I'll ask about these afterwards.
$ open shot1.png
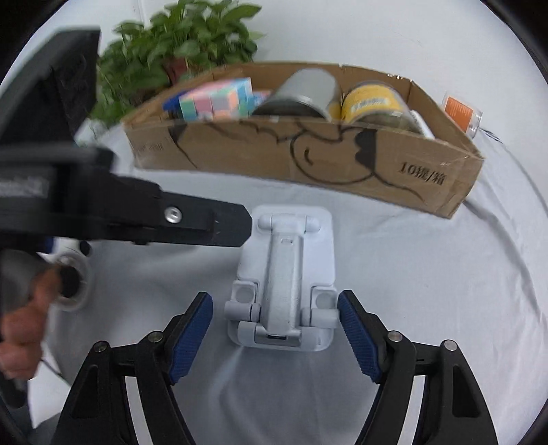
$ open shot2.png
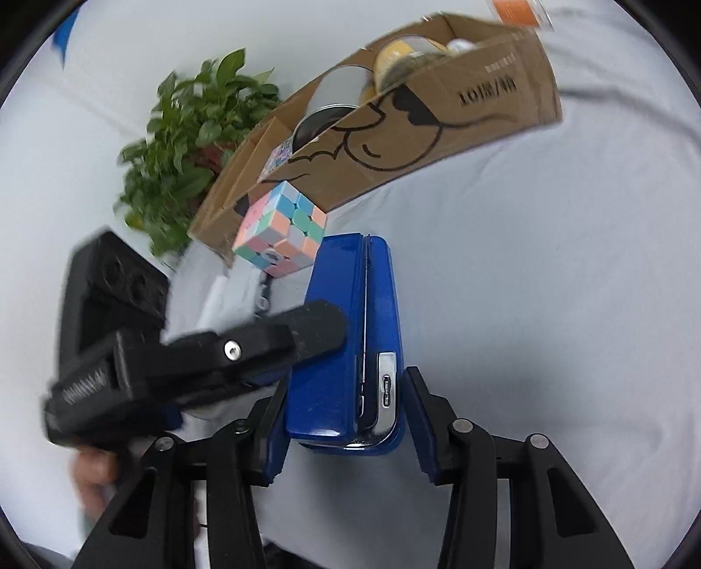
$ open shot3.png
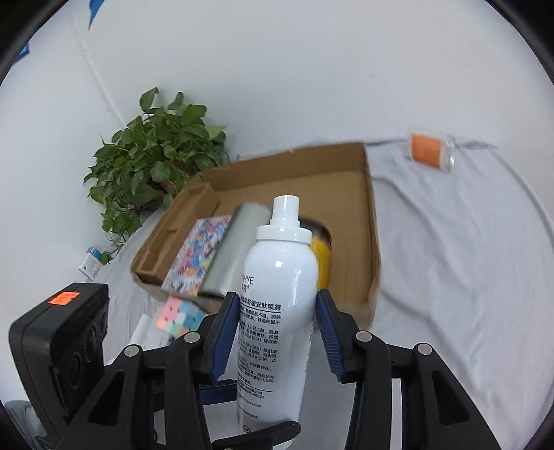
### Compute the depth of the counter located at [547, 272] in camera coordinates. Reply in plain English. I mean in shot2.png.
Roughly 10.1 centimeters from the viewpoint.

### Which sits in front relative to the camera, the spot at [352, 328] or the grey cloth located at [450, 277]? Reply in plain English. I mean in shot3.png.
That would be the spot at [352, 328].

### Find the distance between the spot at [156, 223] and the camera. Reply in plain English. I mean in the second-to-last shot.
I'd estimate 58.0 centimeters.

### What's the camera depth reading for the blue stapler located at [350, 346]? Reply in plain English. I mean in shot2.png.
11.2 centimeters.

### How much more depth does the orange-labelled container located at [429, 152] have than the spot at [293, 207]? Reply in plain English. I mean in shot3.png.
Close to 26.4 centimeters.

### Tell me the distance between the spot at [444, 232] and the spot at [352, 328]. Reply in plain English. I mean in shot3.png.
My estimate is 31.4 centimeters.

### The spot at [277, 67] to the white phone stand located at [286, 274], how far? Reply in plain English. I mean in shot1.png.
I'd say 49.1 centimeters.

